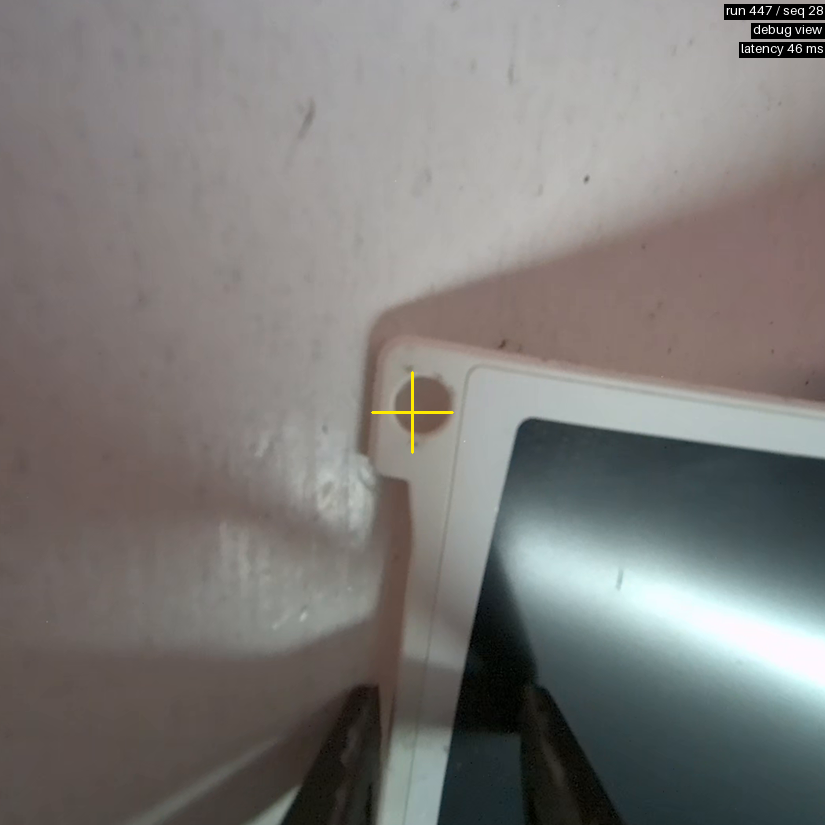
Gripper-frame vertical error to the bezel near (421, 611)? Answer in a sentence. I'd say 2.6 cm up.
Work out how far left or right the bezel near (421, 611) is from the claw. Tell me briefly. 0.3 cm left or so.
